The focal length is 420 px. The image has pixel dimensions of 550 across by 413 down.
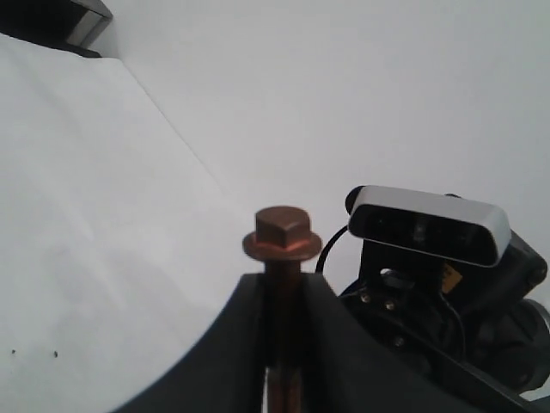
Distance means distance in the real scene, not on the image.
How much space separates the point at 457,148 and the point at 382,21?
230 mm

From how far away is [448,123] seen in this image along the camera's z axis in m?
0.666

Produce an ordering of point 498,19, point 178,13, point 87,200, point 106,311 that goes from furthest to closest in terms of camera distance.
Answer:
point 178,13
point 498,19
point 87,200
point 106,311

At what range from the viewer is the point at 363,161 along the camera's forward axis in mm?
702

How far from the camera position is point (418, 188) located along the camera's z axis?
691mm

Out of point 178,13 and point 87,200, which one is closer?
point 87,200

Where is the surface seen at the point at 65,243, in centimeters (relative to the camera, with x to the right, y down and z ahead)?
(-18.7, 4.9, 38.2)

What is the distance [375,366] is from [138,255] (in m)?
0.413

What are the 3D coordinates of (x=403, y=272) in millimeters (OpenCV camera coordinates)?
(68, 45, 227)

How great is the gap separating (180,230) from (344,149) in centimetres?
30.6

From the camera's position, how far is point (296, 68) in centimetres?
70.1

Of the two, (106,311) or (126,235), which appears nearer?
(106,311)

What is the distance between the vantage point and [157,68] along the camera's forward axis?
760 millimetres

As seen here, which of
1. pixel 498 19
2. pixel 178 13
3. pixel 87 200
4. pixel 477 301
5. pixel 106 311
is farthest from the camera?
pixel 178 13

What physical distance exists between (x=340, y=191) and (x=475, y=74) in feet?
0.888

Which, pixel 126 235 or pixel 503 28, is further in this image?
pixel 503 28

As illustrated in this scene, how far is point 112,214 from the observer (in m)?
0.462

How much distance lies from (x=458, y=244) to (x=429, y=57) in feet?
1.735

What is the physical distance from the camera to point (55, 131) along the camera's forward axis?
0.482 m

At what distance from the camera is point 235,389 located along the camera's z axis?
0.065 metres

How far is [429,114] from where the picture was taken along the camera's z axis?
2.195 ft

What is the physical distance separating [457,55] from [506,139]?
0.149m

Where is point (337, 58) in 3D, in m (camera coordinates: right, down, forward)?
(0.099, -0.208, 0.684)
